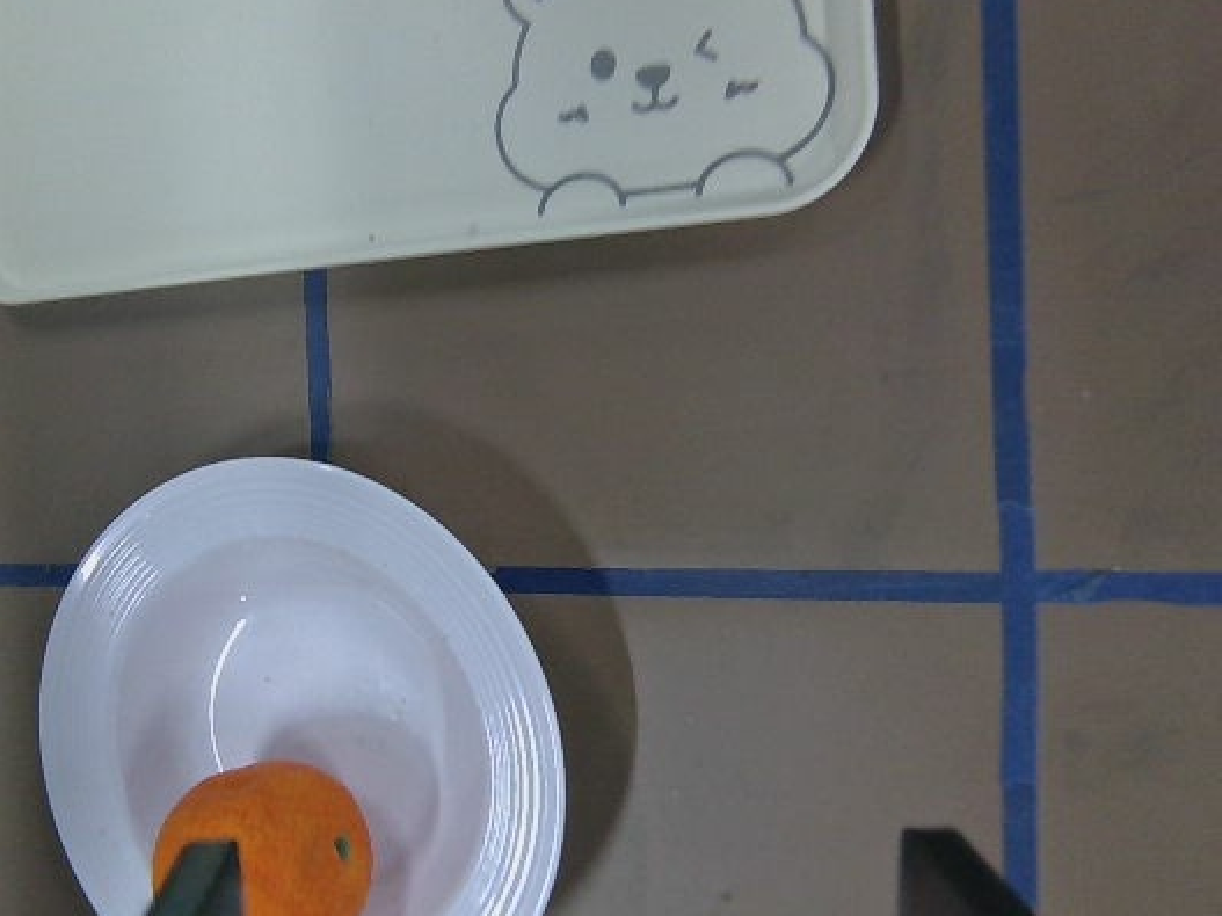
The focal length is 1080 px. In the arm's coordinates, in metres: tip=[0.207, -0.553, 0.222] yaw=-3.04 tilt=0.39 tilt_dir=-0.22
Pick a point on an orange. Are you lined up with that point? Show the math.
Orange: pixel (291, 817)
Spot straight below the gripper: (757, 642)
Gap right in the picture ~ -0.152 m
Gap up in the picture ~ -0.059 m
Picture right, in the arm's axes = (cos(yaw), sin(yaw)) = (cos(-3.04), sin(-3.04)) = (-0.995, -0.101)
Picture up, in the arm's axes = (-sin(yaw), cos(yaw)) = (0.101, -0.995)
Move = gap right * picture right + gap up * picture up = -0.152 * (-0.995, -0.101) + (-0.059) * (0.101, -0.995) = (0.145, 0.074) m
Goal = tip + move = (0.207, -0.553) + (0.145, 0.074) = (0.352, -0.479) m
Distance to move = sqrt(0.145**2 + 0.074**2) = 0.163 m
Lined up (within 0.02 m)? 0.163 >= 0.02, so no
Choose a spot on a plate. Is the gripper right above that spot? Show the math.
Plate: pixel (272, 608)
Spot straight below the gripper: (757, 642)
Gap right in the picture ~ -0.183 m
Gap up in the picture ~ 0.009 m
Picture right, in the arm's axes = (cos(yaw), sin(yaw)) = (cos(-3.04), sin(-3.04)) = (-0.995, -0.101)
Picture up, in the arm's axes = (-sin(yaw), cos(yaw)) = (0.101, -0.995)
Move = gap right * picture right + gap up * picture up = -0.183 * (-0.995, -0.101) + 0.009 * (0.101, -0.995) = (0.183, 0.010) m
Goal = tip + move = (0.207, -0.553) + (0.183, 0.010) = (0.390, -0.543) m
Distance to move = sqrt(0.183**2 + 0.010**2) = 0.183 m
Lined up (within 0.02 m)? 0.183 >= 0.02, so no
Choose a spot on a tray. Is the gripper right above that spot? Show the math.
Tray: pixel (193, 98)
Spot straight below the gripper: (757, 642)
Gap right in the picture ~ -0.214 m
Gap up in the picture ~ 0.213 m
Picture right, in the arm's axes = (cos(yaw), sin(yaw)) = (cos(-3.04), sin(-3.04)) = (-0.995, -0.101)
Picture up, in the arm's axes = (-sin(yaw), cos(yaw)) = (0.101, -0.995)
Move = gap right * picture right + gap up * picture up = -0.214 * (-0.995, -0.101) + 0.213 * (0.101, -0.995) = (0.234, -0.190) m
Goal = tip + move = (0.207, -0.553) + (0.234, -0.190) = (0.441, -0.743) m
Distance to move = sqrt(0.234**2 + (-0.190)**2) = 0.301 m
Lined up (within 0.02 m)? 0.301 >= 0.02, so no
